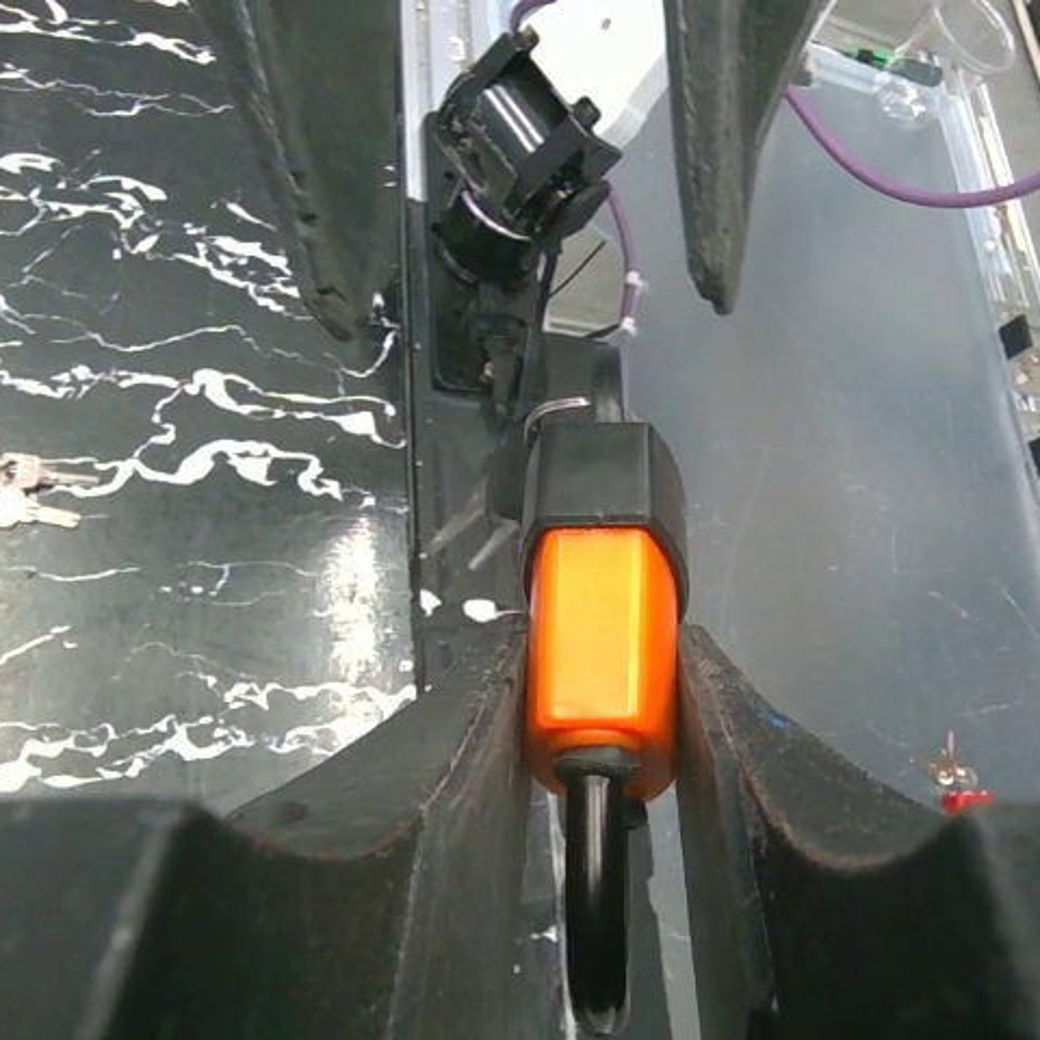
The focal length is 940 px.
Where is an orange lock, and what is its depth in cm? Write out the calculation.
Pixel: (603, 583)
Endpoints: (601, 747), (608, 530)
Size in pixels = sqrt((608 - 601)**2 + (747 - 530)**2) = 217 px
Real size ~ 2.6 cm
Distance from the camera = focal length * real size / size in pixels = 940 * 2.6 / 217 = 11.3 cm
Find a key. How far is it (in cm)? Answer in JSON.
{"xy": [3, 508], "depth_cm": 42.0}
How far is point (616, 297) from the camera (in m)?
0.619
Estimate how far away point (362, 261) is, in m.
0.142
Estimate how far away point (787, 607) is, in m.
0.595
